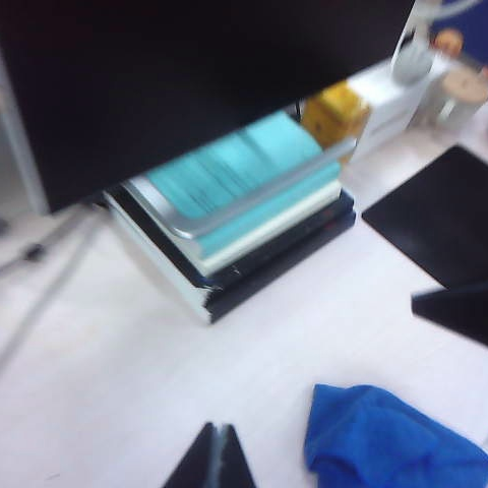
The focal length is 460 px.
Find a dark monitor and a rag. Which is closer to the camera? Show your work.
Dark monitor: pixel (195, 82), depth: about 41.1 cm
Rag: pixel (387, 442), depth: about 48.1 cm
Compare the depths: 41.1 < 48.1
Answer: dark monitor
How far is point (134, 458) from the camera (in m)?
0.48
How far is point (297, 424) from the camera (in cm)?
52.8
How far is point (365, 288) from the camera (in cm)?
65.6
